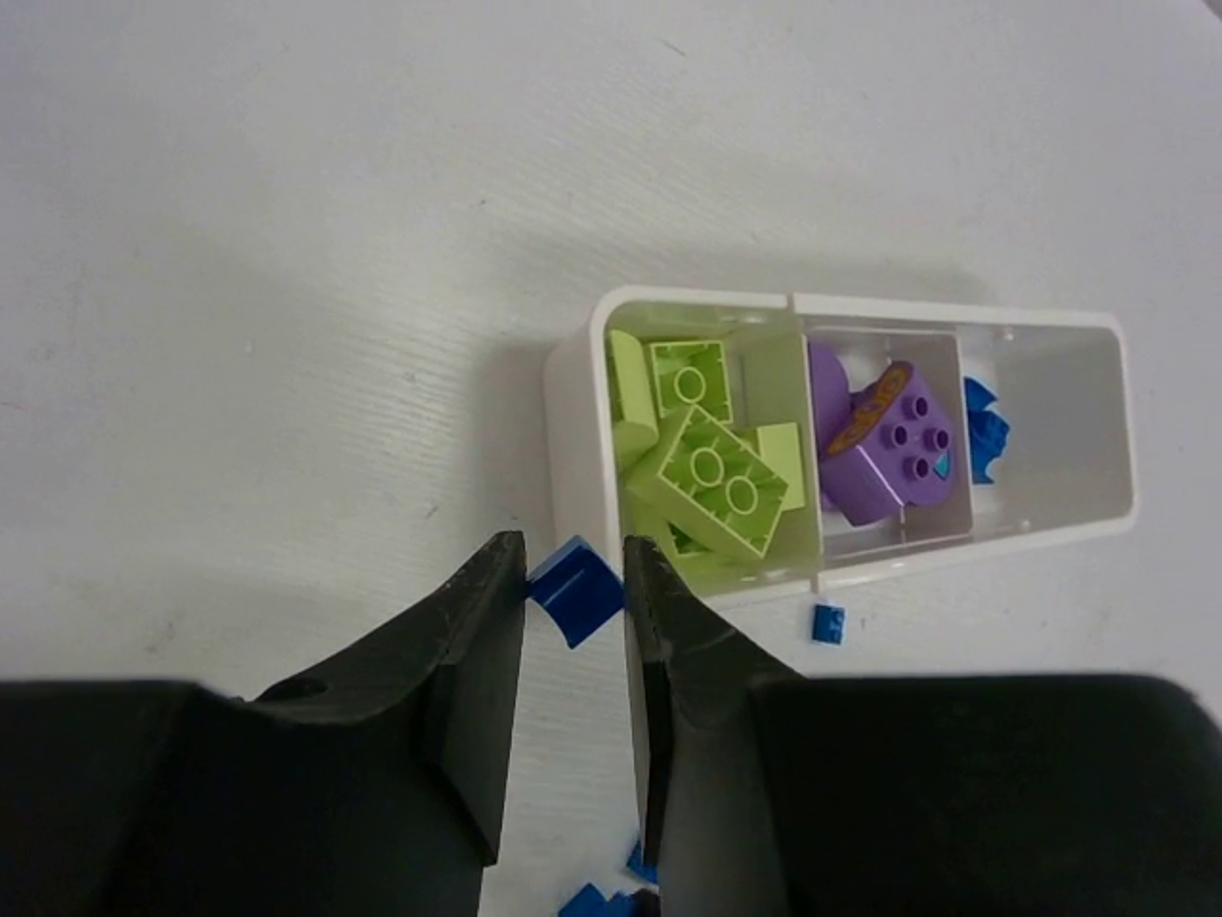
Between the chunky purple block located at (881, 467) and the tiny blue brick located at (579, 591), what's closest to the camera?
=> the tiny blue brick
